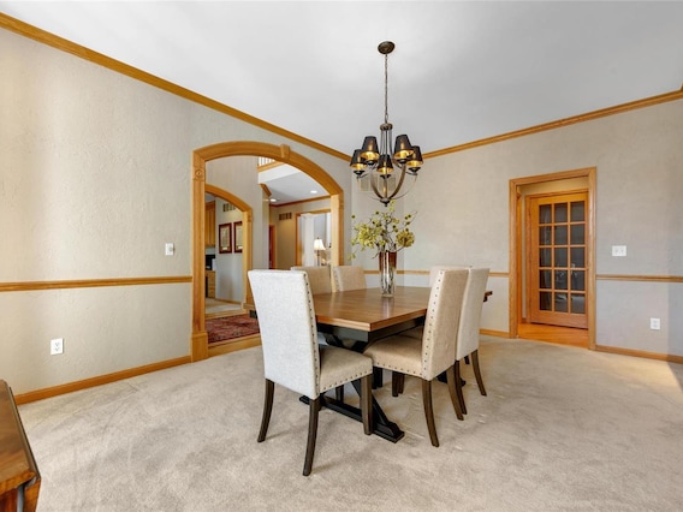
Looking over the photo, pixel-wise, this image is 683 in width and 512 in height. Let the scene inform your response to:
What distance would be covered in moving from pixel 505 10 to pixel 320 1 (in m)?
1.20

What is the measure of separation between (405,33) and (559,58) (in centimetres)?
134

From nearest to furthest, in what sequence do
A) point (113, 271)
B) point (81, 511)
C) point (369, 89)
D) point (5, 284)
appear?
point (81, 511) < point (5, 284) < point (113, 271) < point (369, 89)

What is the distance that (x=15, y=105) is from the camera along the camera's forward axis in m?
2.17

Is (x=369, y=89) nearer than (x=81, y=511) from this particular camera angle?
No

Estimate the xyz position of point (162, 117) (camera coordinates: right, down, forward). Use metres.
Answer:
(-1.66, -1.29, 2.93)

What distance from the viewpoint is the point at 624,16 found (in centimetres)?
225

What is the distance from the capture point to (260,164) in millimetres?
6742

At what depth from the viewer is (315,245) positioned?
8121mm

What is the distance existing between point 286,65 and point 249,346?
2.91m

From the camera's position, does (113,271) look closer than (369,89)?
Yes

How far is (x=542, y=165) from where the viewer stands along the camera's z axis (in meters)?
4.04

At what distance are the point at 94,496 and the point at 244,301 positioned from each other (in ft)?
17.3

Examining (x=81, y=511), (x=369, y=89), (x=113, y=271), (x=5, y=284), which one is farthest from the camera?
(x=369, y=89)

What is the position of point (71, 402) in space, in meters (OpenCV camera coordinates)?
(-1.92, 1.04, 2.22)

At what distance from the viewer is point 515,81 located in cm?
300

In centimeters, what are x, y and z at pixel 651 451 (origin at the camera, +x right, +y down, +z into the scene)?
(163, 103, 177)

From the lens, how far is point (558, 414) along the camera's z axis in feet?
7.14

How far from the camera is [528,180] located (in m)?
4.15

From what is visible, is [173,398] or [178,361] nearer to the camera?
[173,398]

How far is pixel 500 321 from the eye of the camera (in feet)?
14.2

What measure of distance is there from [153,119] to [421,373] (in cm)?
306

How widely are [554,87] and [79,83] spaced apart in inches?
162
